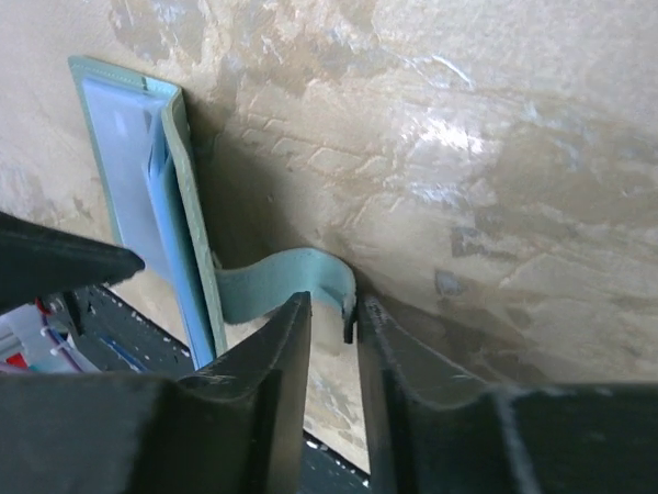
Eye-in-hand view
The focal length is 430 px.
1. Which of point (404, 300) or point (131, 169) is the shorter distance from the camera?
point (404, 300)
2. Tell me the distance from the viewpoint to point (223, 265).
approx. 201 mm
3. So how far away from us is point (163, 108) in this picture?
approx. 155 mm
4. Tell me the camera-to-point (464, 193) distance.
approx. 110 mm
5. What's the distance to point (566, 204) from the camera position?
approx. 95 mm
